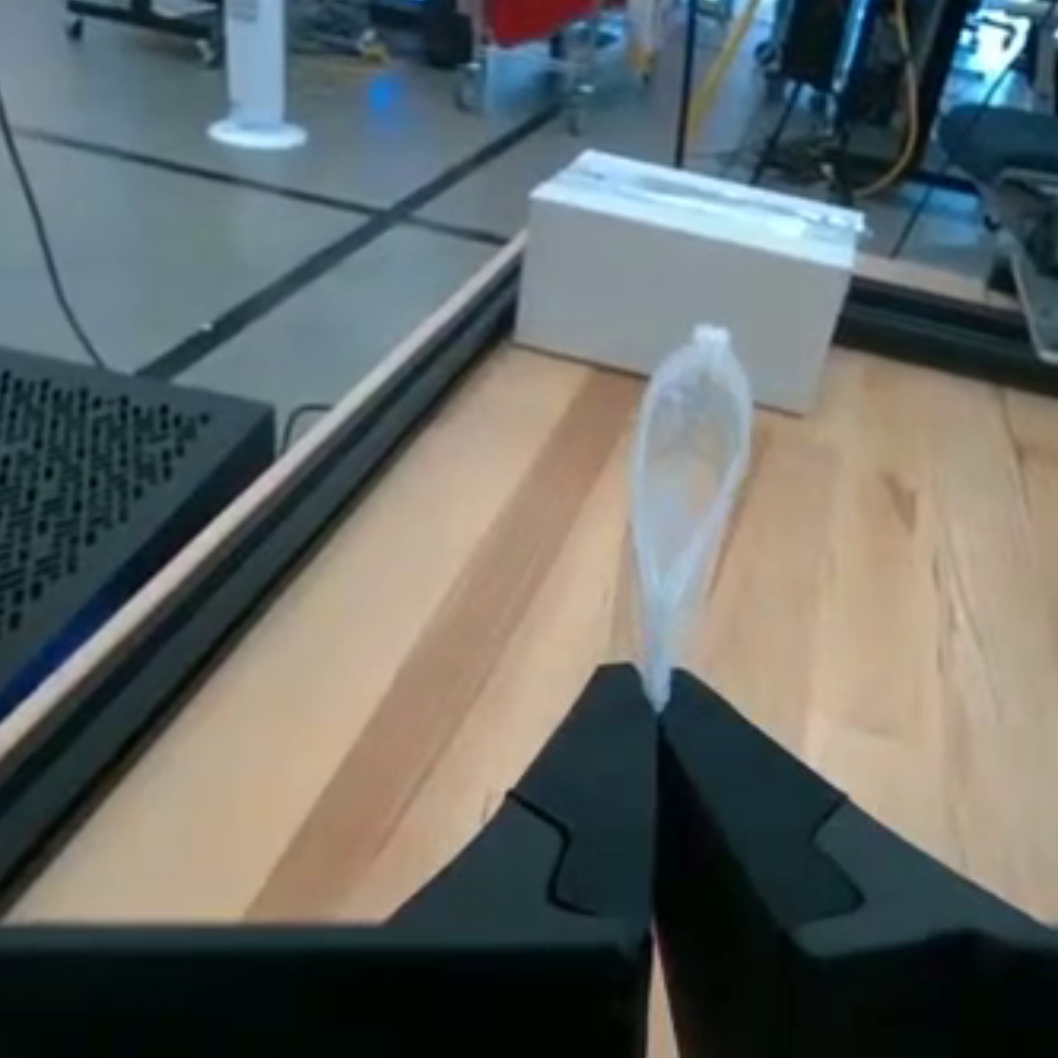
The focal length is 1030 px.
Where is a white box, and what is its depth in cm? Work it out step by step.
Location: (668, 249)
Edge pixels: (528, 238), (836, 315)
Apparent size = sqrt((836 - 528)**2 + (315 - 238)**2) = 317 px
Physical size ~ 15.4 cm
Distance = focal length * physical size / apparent size = 1030 * 15.4 / 317 = 50.0 cm
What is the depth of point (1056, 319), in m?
0.622
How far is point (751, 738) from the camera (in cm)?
8.6
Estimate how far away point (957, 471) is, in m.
0.496
